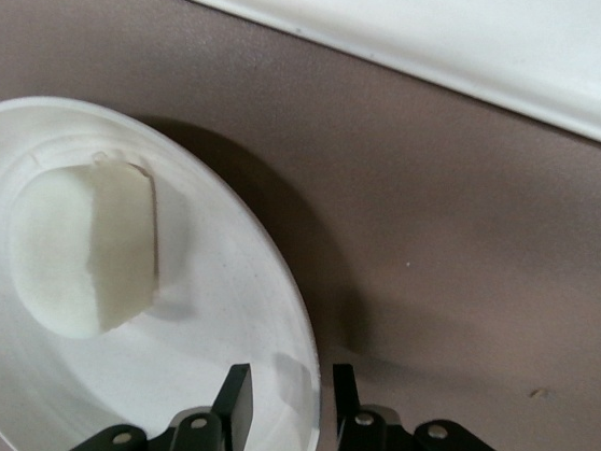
Prompt: Between the spot at (119, 446) and the spot at (418, 144), which is at greater depth? Reply in plain English.
Response: Of the spot at (119, 446) and the spot at (418, 144), the more distant from the viewpoint is the spot at (418, 144).

Prompt: The spot at (385, 140) is how far from the camera? Reply in plain English.
Response: Measured from the camera, the spot at (385, 140) is 135mm away.

Prompt: The spot at (597, 200) is how far from the camera? Reply in plain English.
Response: The spot at (597, 200) sits 118mm from the camera.

